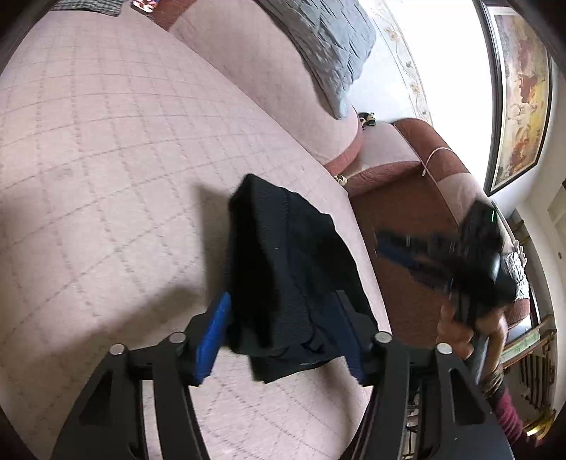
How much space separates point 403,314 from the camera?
1.953 ft

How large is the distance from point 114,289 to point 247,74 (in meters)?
0.522

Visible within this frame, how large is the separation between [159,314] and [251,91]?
0.527 m

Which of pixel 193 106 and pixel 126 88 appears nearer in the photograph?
pixel 126 88

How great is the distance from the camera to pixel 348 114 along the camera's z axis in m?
0.596

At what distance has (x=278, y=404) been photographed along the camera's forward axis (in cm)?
14.2

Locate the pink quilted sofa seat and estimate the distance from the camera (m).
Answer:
(106, 177), 0.108 m

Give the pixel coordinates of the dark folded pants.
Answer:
(287, 276)

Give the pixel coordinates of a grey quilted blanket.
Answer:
(329, 46)

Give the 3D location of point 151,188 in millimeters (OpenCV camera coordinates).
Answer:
(-97, -37, 140)

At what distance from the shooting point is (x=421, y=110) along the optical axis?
0.800 metres

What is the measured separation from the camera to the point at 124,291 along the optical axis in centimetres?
9.7

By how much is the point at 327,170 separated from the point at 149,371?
2.402 ft

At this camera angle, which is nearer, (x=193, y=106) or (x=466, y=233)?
(x=466, y=233)

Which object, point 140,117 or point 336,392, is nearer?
point 140,117

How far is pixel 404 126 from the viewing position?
830 mm

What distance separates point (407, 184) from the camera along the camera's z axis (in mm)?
767

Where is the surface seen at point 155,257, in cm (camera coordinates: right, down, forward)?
(-8.2, 1.3, 12.4)

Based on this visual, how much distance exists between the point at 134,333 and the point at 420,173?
3.176 ft

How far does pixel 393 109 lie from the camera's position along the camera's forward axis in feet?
2.656
